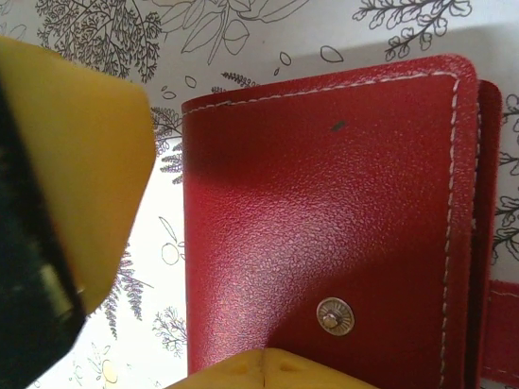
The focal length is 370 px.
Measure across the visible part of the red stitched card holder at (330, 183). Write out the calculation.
True span ≈ 7.2 cm
Edge pixels: (186, 235), (487, 256)
Span in pixels = sqrt((487 - 186)^2 + (256 - 235)^2) = 302 px
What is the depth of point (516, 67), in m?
0.072
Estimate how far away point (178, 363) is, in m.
0.133
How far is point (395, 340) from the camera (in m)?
0.074
